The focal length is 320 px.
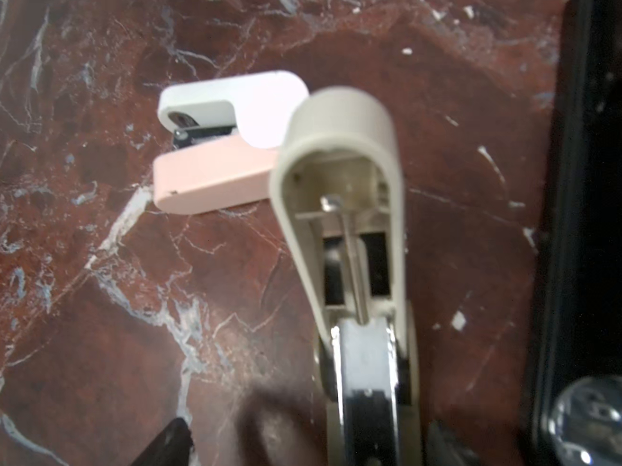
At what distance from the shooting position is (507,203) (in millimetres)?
108

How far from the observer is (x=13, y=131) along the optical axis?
0.600ft

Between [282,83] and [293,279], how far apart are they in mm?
64

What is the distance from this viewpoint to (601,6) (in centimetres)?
10.6

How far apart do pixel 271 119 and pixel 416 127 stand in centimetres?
5.4

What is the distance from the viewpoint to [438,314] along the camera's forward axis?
10.4cm

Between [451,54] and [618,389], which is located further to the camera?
[451,54]

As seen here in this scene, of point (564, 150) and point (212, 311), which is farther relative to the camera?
point (212, 311)

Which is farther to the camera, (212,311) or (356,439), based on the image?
(212,311)

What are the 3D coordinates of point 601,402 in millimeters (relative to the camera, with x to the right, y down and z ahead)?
(73, 40, 81)

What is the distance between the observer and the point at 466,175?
0.372 feet

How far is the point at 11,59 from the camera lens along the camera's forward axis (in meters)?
0.200

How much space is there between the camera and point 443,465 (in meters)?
0.077

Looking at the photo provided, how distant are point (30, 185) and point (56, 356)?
0.089 meters

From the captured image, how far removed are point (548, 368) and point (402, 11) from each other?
0.432 ft

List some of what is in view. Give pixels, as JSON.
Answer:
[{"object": "beige stapler", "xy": [343, 127]}]

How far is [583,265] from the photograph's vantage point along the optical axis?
0.091 meters

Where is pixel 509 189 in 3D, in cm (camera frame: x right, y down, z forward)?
(6.6, -1.3, 10.9)
